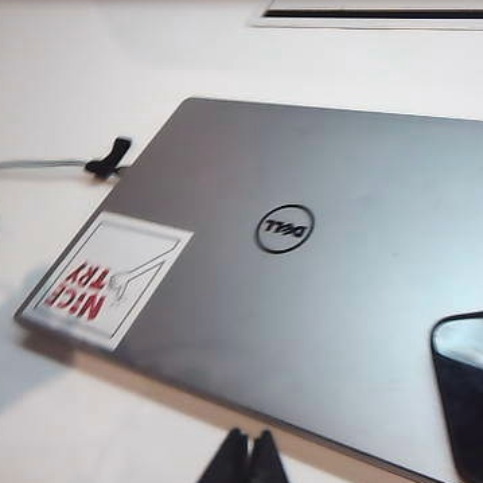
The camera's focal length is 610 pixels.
Prompt: What depth does the camera see the sticker at (104, 281) at, in cm? Round it.
Response: 41

Prompt: Before grasping the sticker at (104, 281), does the gripper need to go left?
Response: yes

